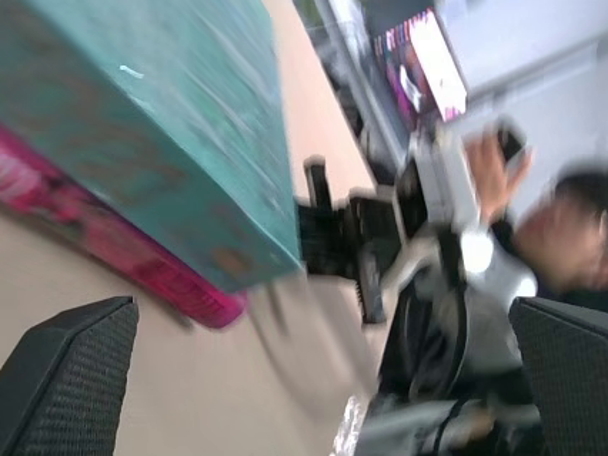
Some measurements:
Can you measure point (33, 33) to point (199, 198)?
A: 17.1 centimeters
B: 6.8 centimeters
C: 10.8 centimeters
Answer: B
Point (203, 452) is how far from point (113, 0)?
A: 15.4 centimeters
B: 52.0 centimeters
C: 28.3 centimeters
Answer: A
Using depth, how far is point (227, 231) from point (57, 271)?
A: 3.1 centimeters
B: 1.7 centimeters
C: 0.9 centimeters
D: 5.6 centimeters
Answer: D
If I'm looking through this camera, how far away is point (57, 271)?
A: 16.9 centimeters
B: 26.4 centimeters
Answer: A
